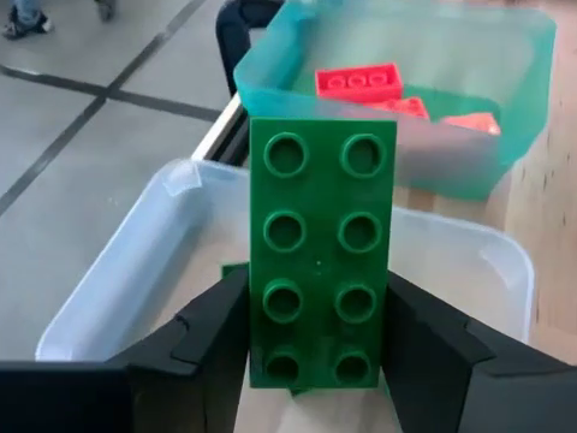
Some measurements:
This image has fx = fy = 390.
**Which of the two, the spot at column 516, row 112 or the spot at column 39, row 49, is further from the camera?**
the spot at column 39, row 49

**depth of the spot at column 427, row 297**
0.3 ft

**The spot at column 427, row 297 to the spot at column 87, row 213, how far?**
5.0 ft

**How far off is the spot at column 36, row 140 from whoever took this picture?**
5.5 ft

